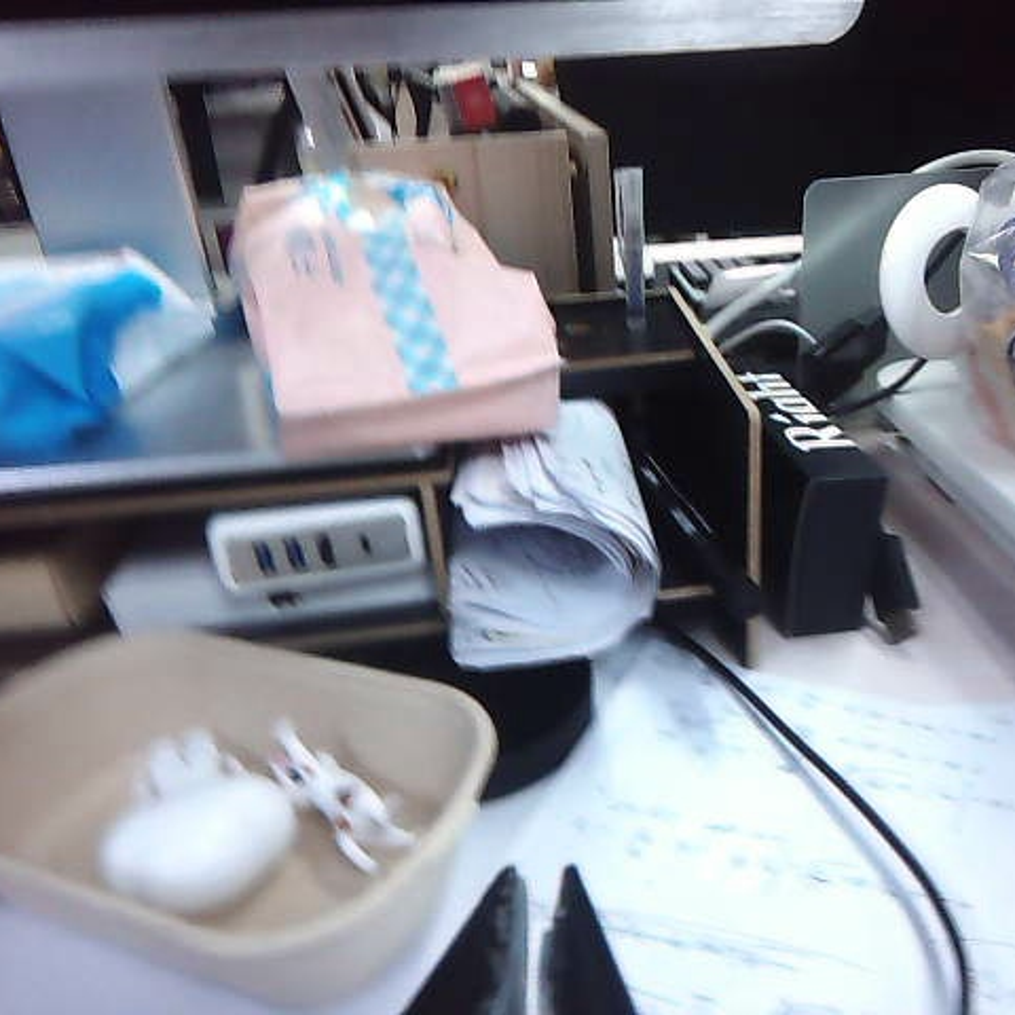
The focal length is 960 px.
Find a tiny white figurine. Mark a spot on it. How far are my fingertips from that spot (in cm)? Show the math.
Where the fingertips would meet: pixel (546, 878), depth ≈ 9.6 cm
Tiny white figurine: pixel (358, 815), depth ≈ 31.4 cm
Forward = object depth - fingertip depth = 31.4 - 9.6 = 21.8 cm
Right of the fingertips ≈ -8.1 cm
Down from the fingertips ≈ 6.4 cm
Total distance = √(forward² + right² + down²) = √(21.8² + (-8.1)² + 6.4²) = 24.1 cm
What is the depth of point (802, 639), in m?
0.446
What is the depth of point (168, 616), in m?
0.390
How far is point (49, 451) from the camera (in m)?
0.360
